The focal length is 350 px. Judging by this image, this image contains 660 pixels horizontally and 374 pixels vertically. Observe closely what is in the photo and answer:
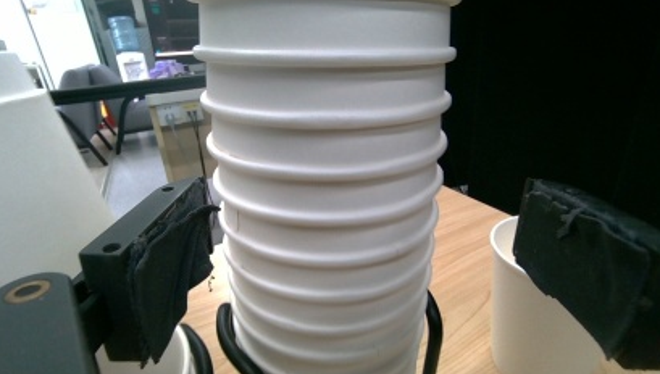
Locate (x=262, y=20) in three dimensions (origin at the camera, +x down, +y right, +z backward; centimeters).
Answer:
(-4.1, -1.7, -8.5)

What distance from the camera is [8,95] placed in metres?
0.080

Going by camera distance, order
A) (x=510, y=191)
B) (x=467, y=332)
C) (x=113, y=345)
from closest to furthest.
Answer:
1. (x=113, y=345)
2. (x=467, y=332)
3. (x=510, y=191)

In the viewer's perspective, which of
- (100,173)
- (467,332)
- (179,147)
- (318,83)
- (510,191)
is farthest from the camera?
(100,173)

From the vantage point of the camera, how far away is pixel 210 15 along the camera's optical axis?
0.094 meters

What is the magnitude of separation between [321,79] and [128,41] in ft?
15.772

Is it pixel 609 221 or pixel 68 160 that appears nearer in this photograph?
pixel 609 221

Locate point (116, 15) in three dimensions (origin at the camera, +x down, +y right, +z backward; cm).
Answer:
(-192.1, -238.2, -387.2)

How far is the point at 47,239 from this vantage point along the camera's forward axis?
2.87 inches

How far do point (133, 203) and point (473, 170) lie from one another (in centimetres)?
195.4

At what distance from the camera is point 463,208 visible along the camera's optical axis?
0.507 m

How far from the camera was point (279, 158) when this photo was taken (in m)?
0.098

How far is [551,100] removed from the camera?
1.044 metres

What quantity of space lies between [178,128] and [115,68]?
341.1cm

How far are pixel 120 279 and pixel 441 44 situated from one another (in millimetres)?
99

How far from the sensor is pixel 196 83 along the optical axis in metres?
1.071

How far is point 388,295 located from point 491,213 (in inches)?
16.67

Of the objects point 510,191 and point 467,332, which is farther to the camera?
point 510,191

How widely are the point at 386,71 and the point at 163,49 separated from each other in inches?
69.80

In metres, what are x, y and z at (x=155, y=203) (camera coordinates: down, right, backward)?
(0.004, -0.041, -0.082)

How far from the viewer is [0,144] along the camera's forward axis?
0.246ft

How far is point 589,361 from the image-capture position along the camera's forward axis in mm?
227
